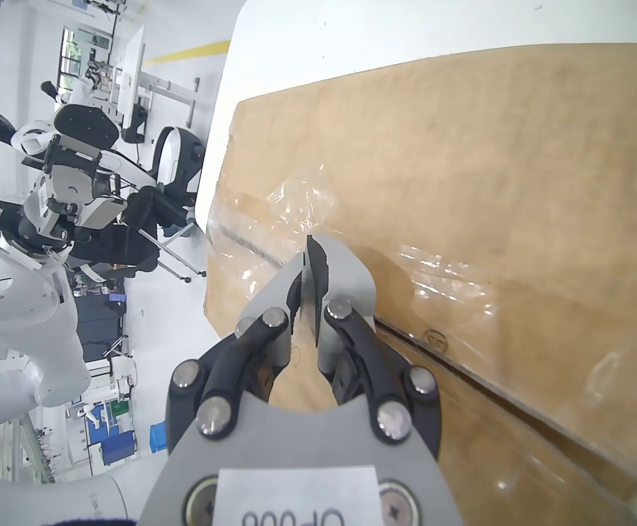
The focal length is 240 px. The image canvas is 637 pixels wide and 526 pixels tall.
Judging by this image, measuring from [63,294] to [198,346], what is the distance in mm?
2168

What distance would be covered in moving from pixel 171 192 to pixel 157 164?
12.43 inches

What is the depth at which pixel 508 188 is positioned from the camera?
0.255ft

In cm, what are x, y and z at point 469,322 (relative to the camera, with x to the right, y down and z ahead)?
(6.0, 2.6, 8.7)

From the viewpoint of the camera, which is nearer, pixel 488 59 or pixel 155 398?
pixel 488 59

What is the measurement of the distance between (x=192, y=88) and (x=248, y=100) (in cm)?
276.3

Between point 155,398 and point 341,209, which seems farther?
point 155,398

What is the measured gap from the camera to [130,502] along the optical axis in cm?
32.7

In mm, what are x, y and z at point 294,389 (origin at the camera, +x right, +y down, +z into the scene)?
(-11, 96, 167)

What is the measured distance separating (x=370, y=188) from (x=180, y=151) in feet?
6.776

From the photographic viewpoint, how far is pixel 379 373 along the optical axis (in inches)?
2.57

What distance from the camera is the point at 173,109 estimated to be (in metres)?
2.555

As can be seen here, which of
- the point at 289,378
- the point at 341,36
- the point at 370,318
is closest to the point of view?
the point at 370,318

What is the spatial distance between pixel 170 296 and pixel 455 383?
3.172m

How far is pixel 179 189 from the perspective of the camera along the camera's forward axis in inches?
74.39

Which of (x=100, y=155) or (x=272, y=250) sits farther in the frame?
(x=100, y=155)

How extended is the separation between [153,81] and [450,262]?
7.360 ft

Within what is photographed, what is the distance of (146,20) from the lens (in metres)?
3.663

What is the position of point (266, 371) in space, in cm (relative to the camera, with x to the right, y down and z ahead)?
(-1.5, 3.9, 8.0)

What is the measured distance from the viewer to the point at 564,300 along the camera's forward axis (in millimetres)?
68

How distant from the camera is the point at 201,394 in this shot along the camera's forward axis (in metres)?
0.064

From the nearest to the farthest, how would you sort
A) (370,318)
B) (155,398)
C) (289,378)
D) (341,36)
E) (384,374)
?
(384,374)
(370,318)
(289,378)
(341,36)
(155,398)

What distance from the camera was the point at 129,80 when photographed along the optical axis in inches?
59.39
